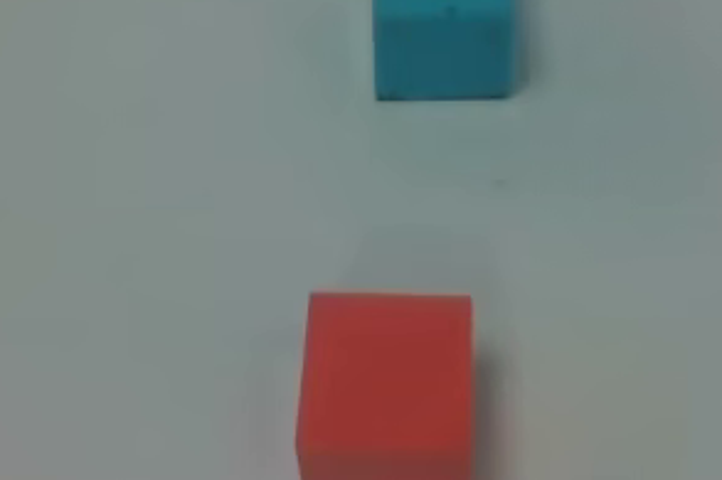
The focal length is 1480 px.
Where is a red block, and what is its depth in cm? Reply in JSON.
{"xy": [385, 422], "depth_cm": 32.2}
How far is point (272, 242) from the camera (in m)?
0.390
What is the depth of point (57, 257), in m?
0.389
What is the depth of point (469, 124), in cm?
41.3
